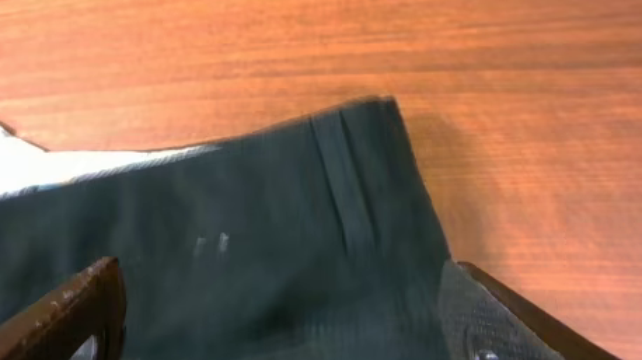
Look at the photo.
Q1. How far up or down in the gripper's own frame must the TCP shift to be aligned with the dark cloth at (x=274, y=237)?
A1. down: 7.5 centimetres

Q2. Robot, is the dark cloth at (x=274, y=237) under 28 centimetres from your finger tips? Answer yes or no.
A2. yes

